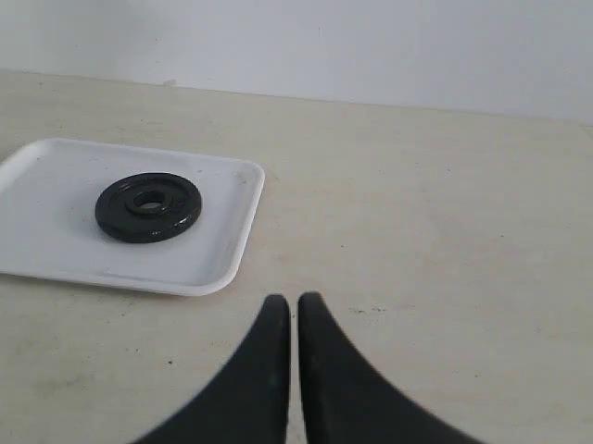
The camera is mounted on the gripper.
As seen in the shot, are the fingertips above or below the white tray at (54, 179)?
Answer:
below
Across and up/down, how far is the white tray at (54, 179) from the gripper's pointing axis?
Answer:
left: 237 mm / down: 64 mm
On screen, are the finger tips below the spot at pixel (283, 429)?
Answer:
no
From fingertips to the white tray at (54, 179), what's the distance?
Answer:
418 mm
